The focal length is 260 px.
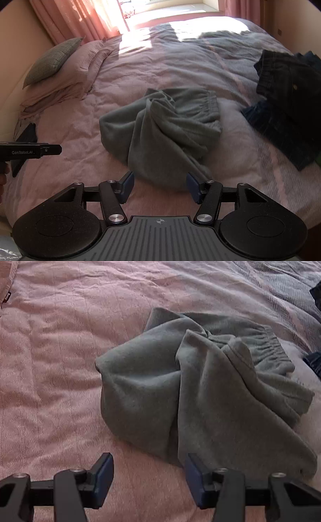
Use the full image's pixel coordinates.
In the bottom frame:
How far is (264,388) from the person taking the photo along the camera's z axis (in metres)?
0.367

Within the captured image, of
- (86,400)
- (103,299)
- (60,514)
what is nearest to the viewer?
(60,514)

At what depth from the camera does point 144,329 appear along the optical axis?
0.532 meters

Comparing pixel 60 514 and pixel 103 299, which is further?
pixel 103 299

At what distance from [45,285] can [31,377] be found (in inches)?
10.87

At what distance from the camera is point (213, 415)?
0.382 metres

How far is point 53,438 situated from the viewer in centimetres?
40.1

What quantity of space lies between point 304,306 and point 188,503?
62.1cm

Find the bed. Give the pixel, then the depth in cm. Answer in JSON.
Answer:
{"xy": [24, 369], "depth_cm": 46.0}

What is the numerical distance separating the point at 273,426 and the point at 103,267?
1.820 ft

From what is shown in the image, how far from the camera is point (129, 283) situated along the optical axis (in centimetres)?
59.2

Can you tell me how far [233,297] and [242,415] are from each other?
1.189ft

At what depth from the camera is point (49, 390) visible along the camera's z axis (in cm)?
44.6

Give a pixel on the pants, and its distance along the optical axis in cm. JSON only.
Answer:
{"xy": [192, 390], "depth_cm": 39.6}

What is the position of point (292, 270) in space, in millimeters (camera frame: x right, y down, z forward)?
(458, -416, 748)

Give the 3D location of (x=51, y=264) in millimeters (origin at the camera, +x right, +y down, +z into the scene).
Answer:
(-295, -350, 610)

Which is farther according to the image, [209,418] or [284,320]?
[284,320]

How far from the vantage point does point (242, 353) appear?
36.4cm

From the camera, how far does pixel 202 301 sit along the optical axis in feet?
1.941
